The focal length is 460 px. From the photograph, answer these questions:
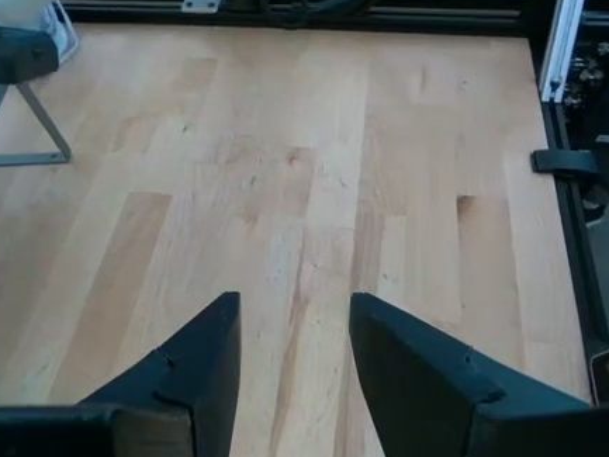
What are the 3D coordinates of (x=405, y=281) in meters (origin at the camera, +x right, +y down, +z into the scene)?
(0.087, 0.047, 0.408)

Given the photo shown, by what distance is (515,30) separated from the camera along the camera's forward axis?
0.578m

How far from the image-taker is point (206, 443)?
6.6 centimetres

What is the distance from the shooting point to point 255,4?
591 millimetres

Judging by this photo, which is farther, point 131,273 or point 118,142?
point 118,142

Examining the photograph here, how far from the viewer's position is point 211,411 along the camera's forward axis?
70 mm

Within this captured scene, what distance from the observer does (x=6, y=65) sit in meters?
0.196

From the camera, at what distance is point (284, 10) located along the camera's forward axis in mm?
589

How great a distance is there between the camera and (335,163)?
480 mm

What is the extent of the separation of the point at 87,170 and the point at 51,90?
0.157 meters

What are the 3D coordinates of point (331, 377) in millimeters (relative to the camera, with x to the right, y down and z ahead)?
(20, 118, 364)

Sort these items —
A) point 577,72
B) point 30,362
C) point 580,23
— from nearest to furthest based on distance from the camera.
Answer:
1. point 30,362
2. point 580,23
3. point 577,72

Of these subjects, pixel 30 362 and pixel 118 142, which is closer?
pixel 30 362

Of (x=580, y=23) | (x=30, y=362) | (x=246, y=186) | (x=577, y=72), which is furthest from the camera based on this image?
(x=577, y=72)

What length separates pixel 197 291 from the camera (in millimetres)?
403

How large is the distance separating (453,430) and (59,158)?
0.525 metres

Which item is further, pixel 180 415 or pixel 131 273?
pixel 131 273

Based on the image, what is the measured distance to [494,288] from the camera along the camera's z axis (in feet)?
1.330

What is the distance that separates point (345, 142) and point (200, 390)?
0.452 meters

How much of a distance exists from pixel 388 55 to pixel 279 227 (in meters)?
0.278

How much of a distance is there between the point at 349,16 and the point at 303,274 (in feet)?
1.178

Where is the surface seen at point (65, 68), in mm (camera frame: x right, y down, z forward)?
(-317, -213, 570)

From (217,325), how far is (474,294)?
1.175 ft
